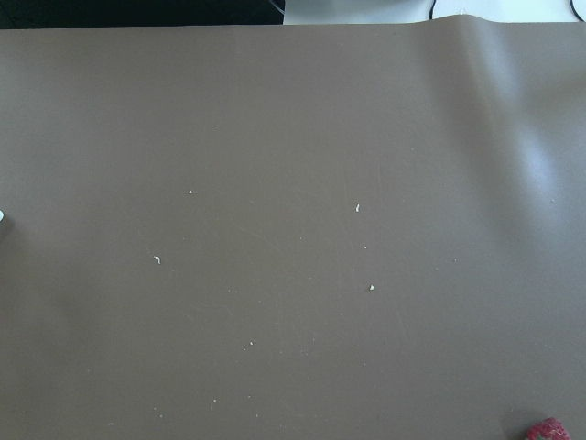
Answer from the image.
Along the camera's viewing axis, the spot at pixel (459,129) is 0.418 m out.
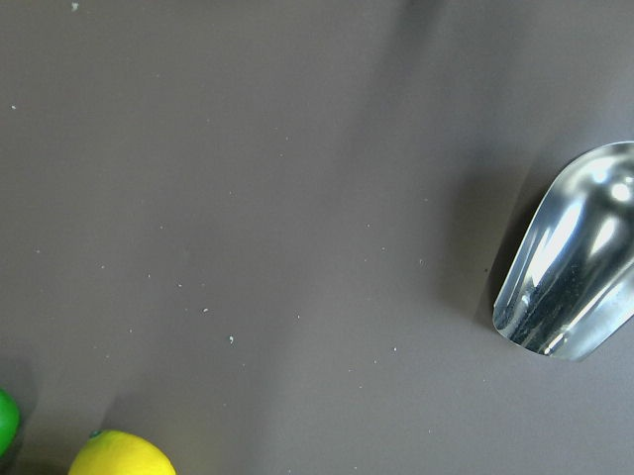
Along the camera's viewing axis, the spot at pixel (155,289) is 0.320 m out.
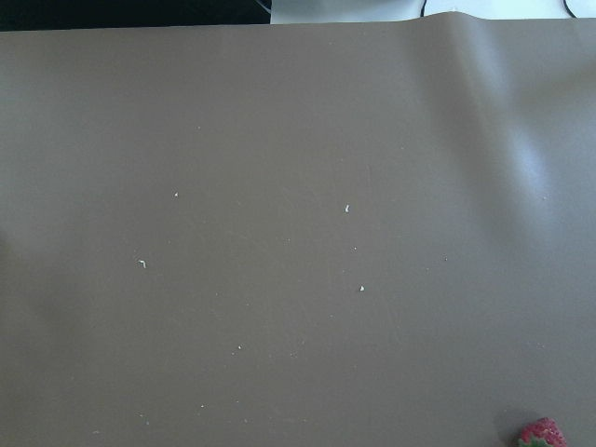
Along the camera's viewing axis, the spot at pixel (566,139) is 0.432 m out.
